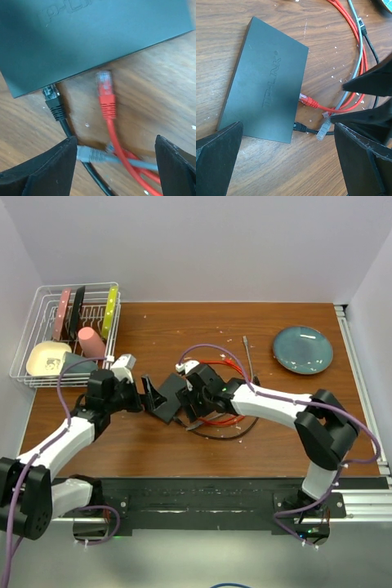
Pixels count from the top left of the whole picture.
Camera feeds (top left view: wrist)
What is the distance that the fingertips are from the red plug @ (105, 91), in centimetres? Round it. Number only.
5
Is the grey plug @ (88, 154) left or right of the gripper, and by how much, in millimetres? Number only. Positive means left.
25
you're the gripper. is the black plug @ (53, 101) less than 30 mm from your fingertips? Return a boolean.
False
